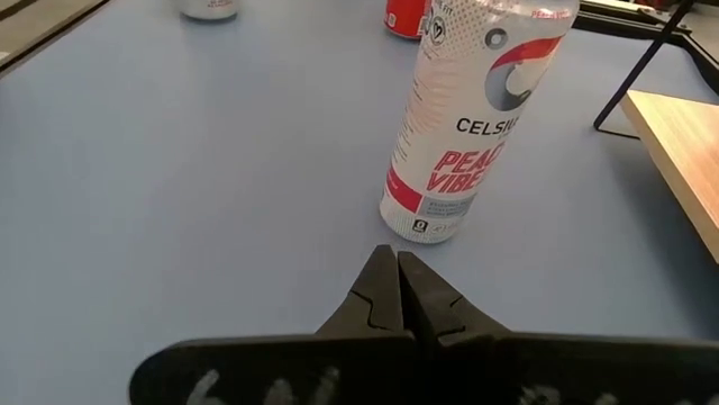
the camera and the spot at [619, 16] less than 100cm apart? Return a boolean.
true
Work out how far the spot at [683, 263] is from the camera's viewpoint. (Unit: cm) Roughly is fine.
Roughly 26cm.
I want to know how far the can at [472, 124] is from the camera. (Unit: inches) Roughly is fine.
About 6in from the camera.
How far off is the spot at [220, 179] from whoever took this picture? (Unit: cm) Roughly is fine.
I'd estimate 25cm.
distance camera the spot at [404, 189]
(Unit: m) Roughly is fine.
Estimated at 0.20m.
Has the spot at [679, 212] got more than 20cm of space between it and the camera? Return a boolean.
true
